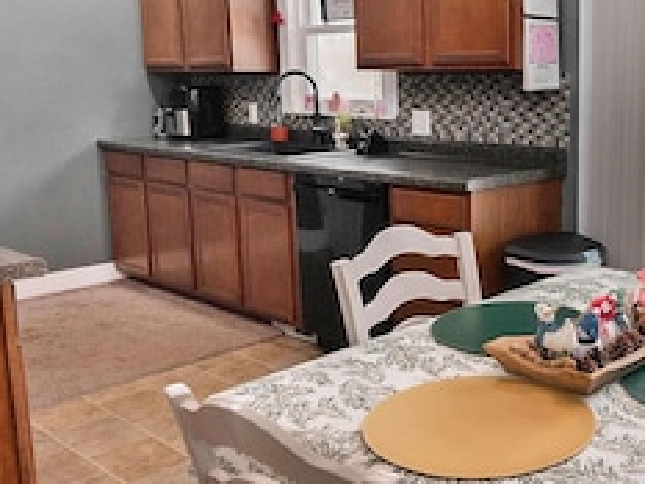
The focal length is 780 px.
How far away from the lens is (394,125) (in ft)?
14.4

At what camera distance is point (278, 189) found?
4.21 m

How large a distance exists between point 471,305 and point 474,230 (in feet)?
4.24

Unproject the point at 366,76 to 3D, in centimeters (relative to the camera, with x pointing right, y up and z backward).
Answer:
(28, 96, -452)

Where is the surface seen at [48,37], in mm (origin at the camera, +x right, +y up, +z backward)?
(-1592, 1272, -5336)

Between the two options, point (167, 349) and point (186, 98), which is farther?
point (186, 98)

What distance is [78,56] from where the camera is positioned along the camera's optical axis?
547 cm

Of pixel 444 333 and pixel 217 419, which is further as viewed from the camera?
pixel 444 333

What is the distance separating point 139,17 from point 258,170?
1.95m

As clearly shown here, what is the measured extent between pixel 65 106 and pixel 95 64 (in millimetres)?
336

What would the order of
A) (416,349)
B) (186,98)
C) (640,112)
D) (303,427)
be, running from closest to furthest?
(303,427), (416,349), (640,112), (186,98)

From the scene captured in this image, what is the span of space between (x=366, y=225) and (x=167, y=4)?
2.51m

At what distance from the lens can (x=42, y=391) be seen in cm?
388

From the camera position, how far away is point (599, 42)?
3.15 metres

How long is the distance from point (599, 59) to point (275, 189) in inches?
71.9

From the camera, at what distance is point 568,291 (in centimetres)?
201

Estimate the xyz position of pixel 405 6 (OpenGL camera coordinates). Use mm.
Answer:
(408, 1128, -3707)

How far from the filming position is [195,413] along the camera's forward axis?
3.62 ft

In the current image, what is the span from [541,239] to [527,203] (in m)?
0.21

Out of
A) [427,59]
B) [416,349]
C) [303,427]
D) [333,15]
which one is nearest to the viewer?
[303,427]

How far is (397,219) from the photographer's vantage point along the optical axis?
3544 millimetres

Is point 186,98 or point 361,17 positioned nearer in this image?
point 361,17

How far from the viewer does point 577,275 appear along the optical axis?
218 cm
